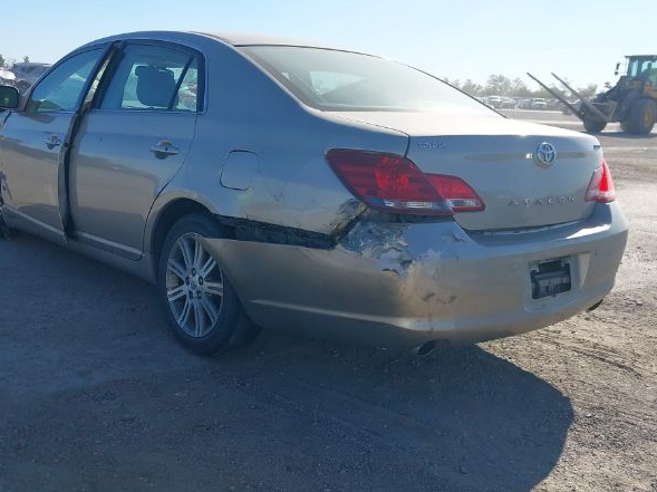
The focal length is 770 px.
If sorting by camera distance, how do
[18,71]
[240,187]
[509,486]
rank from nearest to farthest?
[509,486]
[240,187]
[18,71]

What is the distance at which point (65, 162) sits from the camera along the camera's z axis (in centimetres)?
494

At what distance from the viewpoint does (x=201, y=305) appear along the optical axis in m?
4.00

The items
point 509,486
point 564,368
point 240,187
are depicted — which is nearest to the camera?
point 509,486

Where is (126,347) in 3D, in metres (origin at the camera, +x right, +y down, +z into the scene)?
(-1.10, 0.55, 4.10)

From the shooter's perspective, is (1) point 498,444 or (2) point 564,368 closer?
(1) point 498,444

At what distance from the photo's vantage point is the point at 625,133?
3294 cm

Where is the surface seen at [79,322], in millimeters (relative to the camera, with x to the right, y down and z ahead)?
(-1467, 453, 4417)

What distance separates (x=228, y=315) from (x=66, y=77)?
8.32ft

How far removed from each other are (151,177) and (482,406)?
6.98 ft

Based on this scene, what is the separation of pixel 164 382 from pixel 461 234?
1.59 m

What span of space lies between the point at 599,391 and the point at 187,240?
2.27 metres

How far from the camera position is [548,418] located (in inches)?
144

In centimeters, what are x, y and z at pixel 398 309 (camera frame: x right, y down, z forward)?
(29, 26, 320)

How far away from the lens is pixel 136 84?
15.3 ft

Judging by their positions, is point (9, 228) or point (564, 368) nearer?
point (564, 368)

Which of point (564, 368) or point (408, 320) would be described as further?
point (564, 368)

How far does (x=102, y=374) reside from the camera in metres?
3.72

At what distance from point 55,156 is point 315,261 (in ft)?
8.30

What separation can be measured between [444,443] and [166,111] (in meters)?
2.35

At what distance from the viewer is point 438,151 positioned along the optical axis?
128 inches

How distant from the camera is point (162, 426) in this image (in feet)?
10.6

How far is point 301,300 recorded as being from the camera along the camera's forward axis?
347 centimetres
